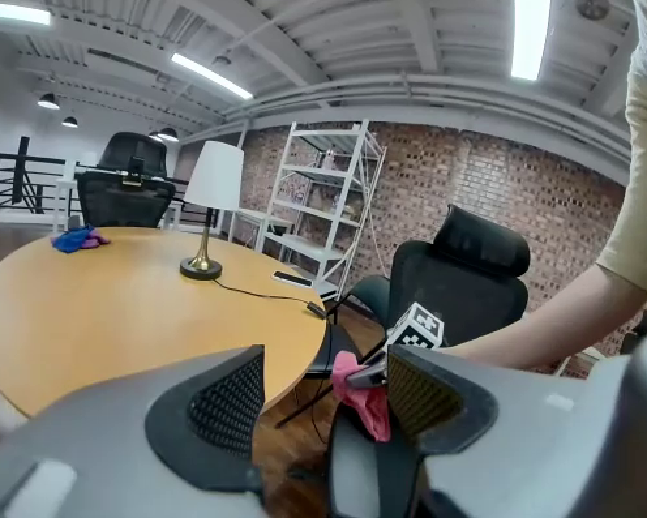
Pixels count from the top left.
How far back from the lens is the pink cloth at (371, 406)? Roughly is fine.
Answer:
0.3m.
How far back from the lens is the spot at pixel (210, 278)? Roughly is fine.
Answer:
0.5m.
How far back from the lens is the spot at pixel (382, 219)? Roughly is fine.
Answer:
2.1m.
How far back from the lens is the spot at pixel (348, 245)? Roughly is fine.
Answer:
2.4m.
